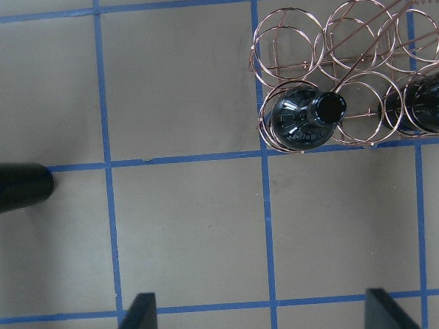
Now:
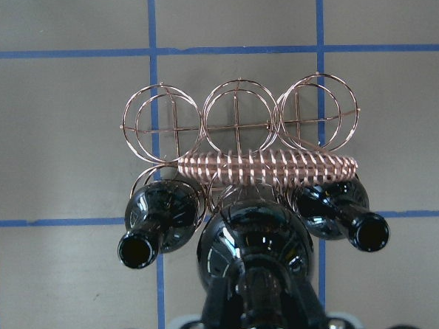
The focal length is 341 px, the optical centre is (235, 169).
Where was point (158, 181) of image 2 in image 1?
[301, 86]
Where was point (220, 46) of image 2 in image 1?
out of view
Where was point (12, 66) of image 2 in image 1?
[126, 18]
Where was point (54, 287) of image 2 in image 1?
[170, 221]
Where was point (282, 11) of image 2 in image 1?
out of view
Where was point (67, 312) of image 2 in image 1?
[183, 244]
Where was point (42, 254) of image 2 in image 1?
[158, 190]
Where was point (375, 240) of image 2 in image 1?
out of view
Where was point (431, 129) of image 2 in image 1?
out of view
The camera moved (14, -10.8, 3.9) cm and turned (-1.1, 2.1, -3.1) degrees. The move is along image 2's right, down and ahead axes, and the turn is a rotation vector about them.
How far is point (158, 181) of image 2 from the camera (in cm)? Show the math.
Match in image 1: (301, 86)
Lens distortion: small
With the camera's turn undone = (301, 86) rotated by (1.1, -2.1, 3.1) degrees = (293, 83)
Disparity in x = 293 - 158 = 135 px
Pixels from centre = 293 - 235 = 58 px
Depth = (focal length * move right - pixels from centre * move ahead) / disparity = (341 * 14 - 58 * 3.9) / 135 = (4774 - 226.2) / 135 = 4547.8 / 135 = 33.7 cm
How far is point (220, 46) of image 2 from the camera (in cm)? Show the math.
Match in image 1: out of view, so can't triangulate
Depth: about 48.3 cm
